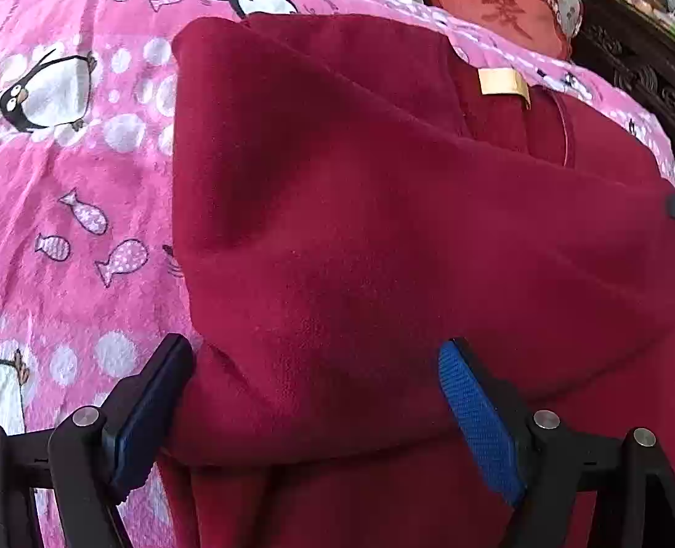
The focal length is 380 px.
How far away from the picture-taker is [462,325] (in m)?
0.129

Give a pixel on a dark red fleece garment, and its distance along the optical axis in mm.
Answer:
[382, 228], 128 mm

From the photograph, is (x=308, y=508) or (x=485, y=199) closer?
(x=308, y=508)

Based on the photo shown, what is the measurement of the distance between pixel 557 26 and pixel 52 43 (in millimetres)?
1015

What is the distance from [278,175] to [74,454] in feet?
0.338

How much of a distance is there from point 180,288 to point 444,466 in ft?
0.355

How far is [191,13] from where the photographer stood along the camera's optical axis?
0.464 feet

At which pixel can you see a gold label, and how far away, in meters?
[504, 83], 0.200 meters

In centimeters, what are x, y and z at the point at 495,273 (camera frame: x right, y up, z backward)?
(6.3, 0.0, -14.2)

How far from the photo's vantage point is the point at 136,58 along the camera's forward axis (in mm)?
136

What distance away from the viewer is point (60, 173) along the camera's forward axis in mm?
116

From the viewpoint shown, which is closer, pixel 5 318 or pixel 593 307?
pixel 5 318

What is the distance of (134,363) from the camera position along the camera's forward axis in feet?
0.344

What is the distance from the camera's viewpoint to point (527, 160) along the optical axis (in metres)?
0.178

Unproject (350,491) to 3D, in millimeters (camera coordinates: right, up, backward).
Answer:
(5, -65, -101)

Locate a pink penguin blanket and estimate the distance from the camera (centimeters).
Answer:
(13,191), 10.3 centimeters

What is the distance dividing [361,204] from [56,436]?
114 mm

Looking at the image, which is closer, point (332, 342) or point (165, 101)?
point (332, 342)

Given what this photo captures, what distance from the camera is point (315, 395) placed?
3.89 inches

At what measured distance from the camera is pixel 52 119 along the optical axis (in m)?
0.121
